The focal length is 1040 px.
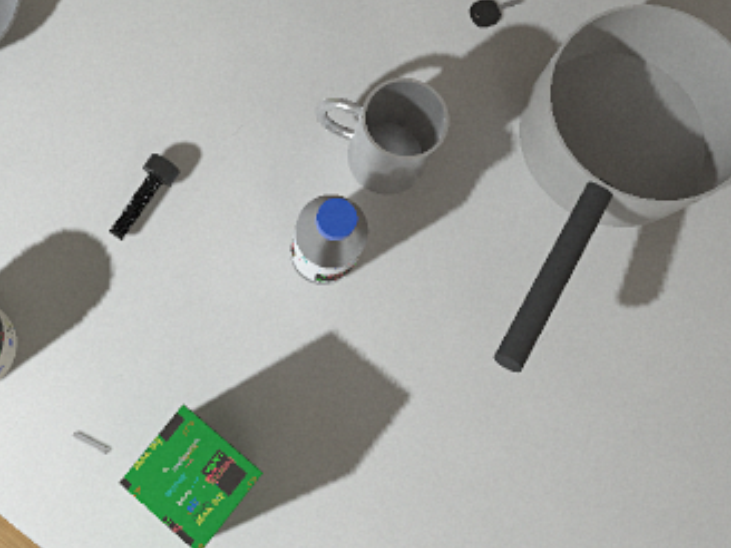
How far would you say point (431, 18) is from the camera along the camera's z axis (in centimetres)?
95.8

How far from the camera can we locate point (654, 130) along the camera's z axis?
958 millimetres

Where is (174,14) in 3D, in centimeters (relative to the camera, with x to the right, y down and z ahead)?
(-17.5, -24.0, 93.0)

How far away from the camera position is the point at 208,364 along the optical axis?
2.886ft

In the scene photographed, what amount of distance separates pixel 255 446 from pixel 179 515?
142mm

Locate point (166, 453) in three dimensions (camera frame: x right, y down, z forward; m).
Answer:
(-0.143, 0.128, 0.745)

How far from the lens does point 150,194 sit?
880 mm

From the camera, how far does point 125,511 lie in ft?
2.795

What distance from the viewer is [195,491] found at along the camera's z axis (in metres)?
0.743

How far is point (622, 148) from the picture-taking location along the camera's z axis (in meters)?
0.952

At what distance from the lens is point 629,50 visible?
3.147ft
